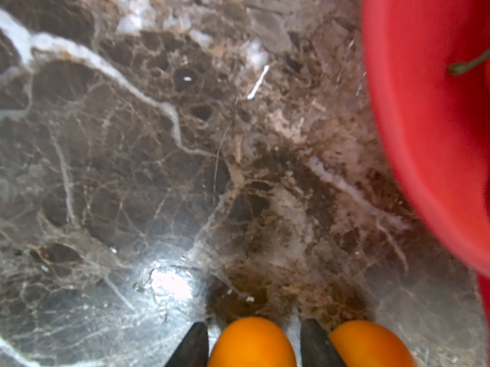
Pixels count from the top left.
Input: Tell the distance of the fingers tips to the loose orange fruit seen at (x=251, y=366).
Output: 0.02 m.
